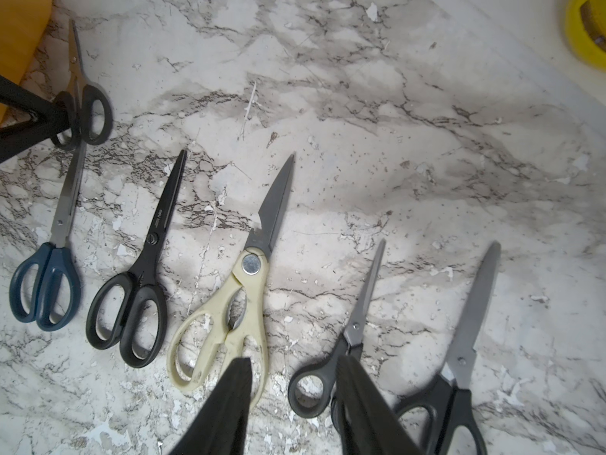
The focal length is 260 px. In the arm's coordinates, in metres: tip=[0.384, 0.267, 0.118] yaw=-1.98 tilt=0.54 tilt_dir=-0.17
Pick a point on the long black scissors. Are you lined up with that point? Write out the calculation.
Long black scissors: at (444, 397)
Where the gripper would land: (307, 305)
Offset right in the picture: about 0.096 m
Offset up in the picture: about -0.054 m
Picture right, in the arm's axes = (cos(yaw), sin(yaw)) = (cos(-1.98), sin(-1.98)) = (-0.398, -0.917)
Picture up, in the arm's axes = (-sin(yaw), cos(yaw)) = (0.917, -0.398)
Move = offset right * picture right + offset up * picture up = 0.096 * (-0.398, -0.917) + (-0.054) * (0.917, -0.398) = (-0.088, -0.067) m
Target = tip + move = (0.384, 0.267) + (-0.088, -0.067) = (0.296, 0.200) m
Distance to move = sqrt((-0.088)^2 + (-0.067)^2) = 0.111 m
Lined up (within 0.02 m)? 0.111 >= 0.02, so no
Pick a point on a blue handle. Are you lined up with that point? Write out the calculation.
Blue handle: at (38, 259)
Where the gripper would land: (307, 305)
Offset right in the picture: about -0.241 m
Offset up in the picture: about 0.030 m
Picture right, in the arm's axes = (cos(yaw), sin(yaw)) = (cos(-1.98), sin(-1.98)) = (-0.398, -0.917)
Picture up, in the arm's axes = (-sin(yaw), cos(yaw)) = (0.917, -0.398)
Move = offset right * picture right + offset up * picture up = -0.241 * (-0.398, -0.917) + 0.030 * (0.917, -0.398) = (0.123, 0.209) m
Target = tip + move = (0.384, 0.267) + (0.123, 0.209) = (0.507, 0.476) m
Distance to move = sqrt(0.123^2 + 0.209^2) = 0.243 m
Lined up (within 0.02 m)? 0.243 >= 0.02, so no
